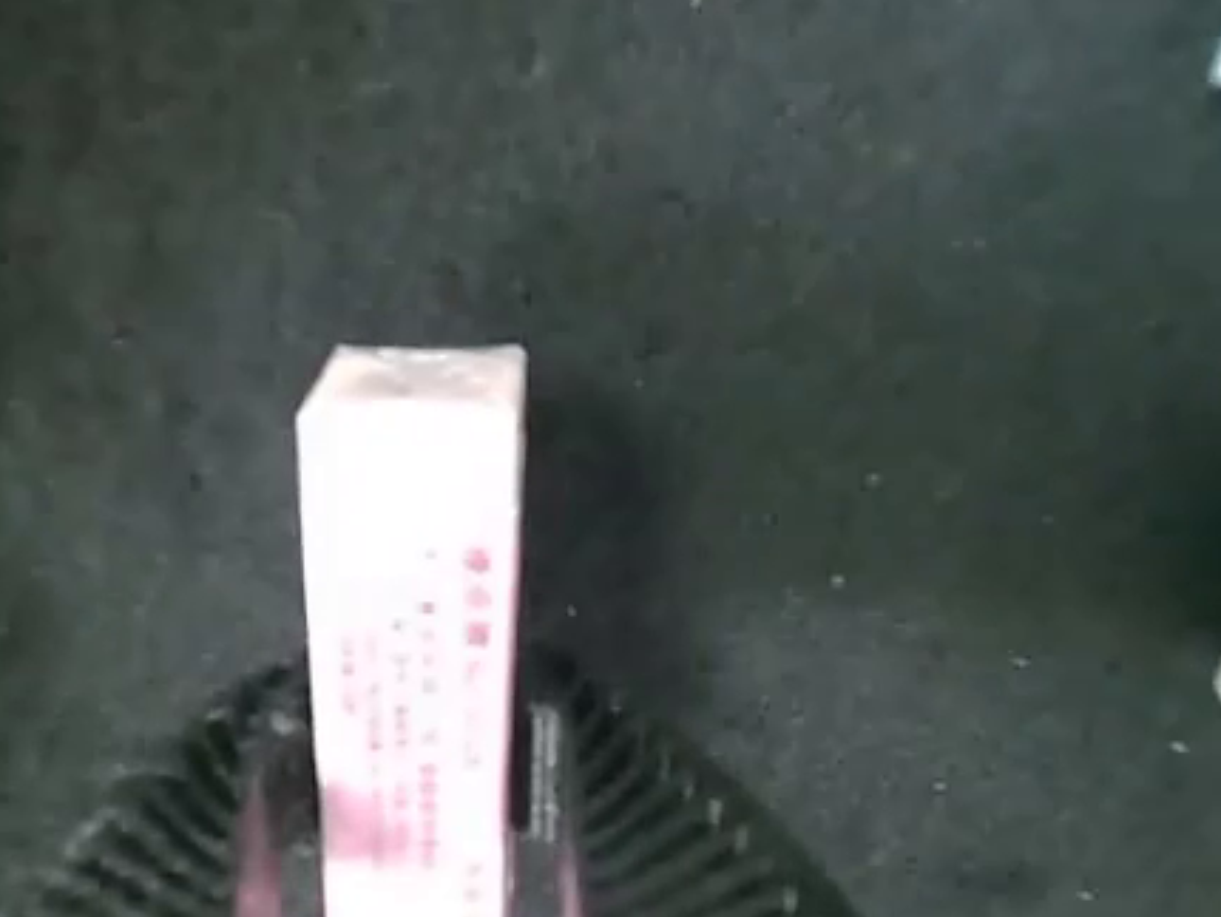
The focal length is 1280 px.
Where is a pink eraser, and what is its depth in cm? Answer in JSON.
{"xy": [410, 435], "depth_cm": 10.0}
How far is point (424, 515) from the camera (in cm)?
10.3
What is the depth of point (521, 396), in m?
0.105
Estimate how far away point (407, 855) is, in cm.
12.3
